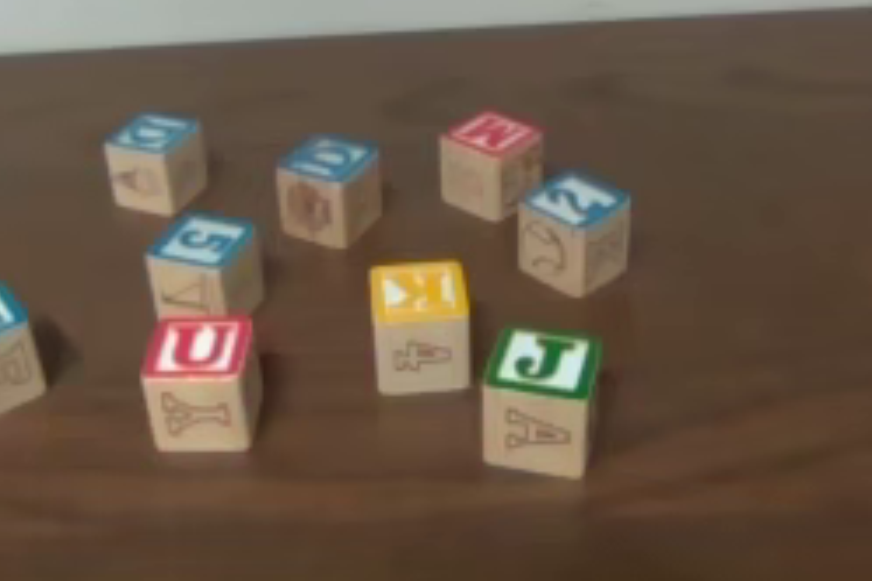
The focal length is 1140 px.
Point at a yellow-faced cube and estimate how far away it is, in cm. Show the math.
Location: (421, 313)
Edges: (416, 263), (426, 389)
Size in the image = sqrt((426 - 416)**2 + (389 - 263)**2) = 126 px
Physical size ~ 4.0 cm
Depth = focal length * physical size / size in the image = 1140 * 4.0 / 126 = 36.2 cm
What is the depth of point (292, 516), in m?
0.324
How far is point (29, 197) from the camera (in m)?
0.493
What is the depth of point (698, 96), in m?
0.530
